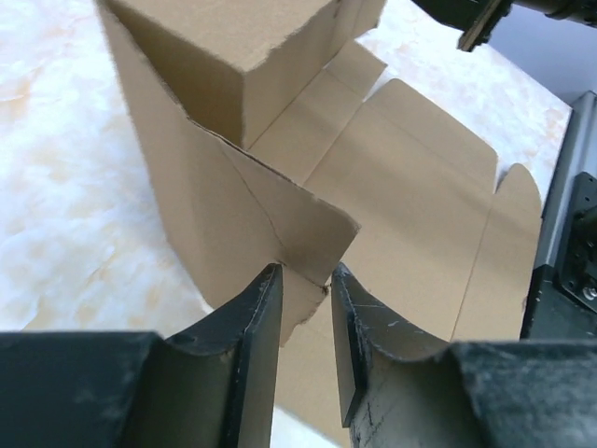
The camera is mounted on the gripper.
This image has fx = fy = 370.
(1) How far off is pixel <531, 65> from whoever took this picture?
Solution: Roughly 59.6 centimeters.
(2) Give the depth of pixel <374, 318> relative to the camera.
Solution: The camera is 8.9 centimeters from pixel <374, 318>.
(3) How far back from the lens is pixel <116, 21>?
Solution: About 12.1 centimeters from the camera.
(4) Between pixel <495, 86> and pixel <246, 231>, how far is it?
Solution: The distance is about 51.3 centimeters.
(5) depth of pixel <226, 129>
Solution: Approximately 14.6 centimeters.
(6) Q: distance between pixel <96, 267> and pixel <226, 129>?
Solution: It's about 16.6 centimeters.
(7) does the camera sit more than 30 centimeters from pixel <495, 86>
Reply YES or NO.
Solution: YES
